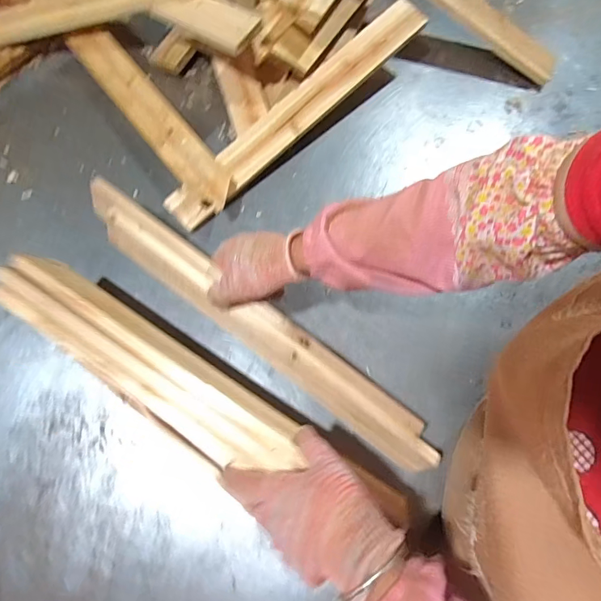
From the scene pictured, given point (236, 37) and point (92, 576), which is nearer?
point (92, 576)

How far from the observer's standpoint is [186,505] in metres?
0.52

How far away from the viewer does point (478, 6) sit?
2.180ft

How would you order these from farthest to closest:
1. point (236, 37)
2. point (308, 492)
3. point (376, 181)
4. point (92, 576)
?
1. point (376, 181)
2. point (236, 37)
3. point (92, 576)
4. point (308, 492)

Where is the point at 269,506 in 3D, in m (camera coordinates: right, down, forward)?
(-0.027, 0.177, 0.360)

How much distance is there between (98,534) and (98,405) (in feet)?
0.50

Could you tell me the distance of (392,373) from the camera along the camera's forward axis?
0.57 meters

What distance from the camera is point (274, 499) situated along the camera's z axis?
360 millimetres

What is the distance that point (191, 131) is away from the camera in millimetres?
623

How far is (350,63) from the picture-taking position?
642 millimetres

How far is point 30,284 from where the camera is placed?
1.459ft

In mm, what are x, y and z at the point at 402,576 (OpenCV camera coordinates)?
(76, 206, 313)

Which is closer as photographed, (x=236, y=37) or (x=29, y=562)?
(x=29, y=562)

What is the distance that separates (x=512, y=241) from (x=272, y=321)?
0.28m

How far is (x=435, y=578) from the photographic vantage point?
1.015 feet

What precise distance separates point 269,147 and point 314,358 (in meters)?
0.33

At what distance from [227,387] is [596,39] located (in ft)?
2.74

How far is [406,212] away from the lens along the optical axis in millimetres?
388

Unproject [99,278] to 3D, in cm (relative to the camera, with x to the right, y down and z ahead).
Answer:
(-28.2, -3.1, 58.9)

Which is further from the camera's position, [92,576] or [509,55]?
[509,55]

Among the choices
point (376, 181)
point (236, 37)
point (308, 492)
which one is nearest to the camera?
point (308, 492)

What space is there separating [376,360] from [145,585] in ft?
1.26

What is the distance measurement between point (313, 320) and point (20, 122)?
1.834 ft
